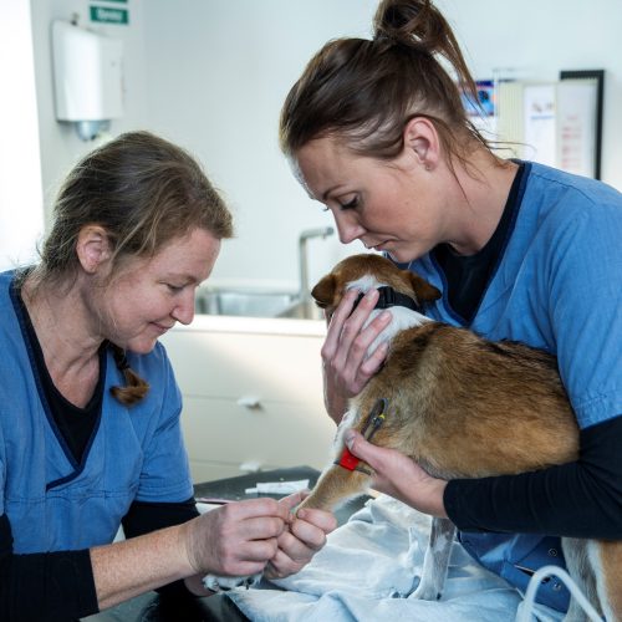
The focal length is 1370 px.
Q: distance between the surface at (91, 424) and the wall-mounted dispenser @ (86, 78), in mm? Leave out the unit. 1401
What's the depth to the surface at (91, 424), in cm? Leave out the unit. 210
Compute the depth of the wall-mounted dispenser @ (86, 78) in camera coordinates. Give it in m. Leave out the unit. 3.28
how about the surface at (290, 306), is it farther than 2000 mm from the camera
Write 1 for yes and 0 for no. 1
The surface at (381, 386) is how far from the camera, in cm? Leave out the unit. 216
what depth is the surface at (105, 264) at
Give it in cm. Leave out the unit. 203
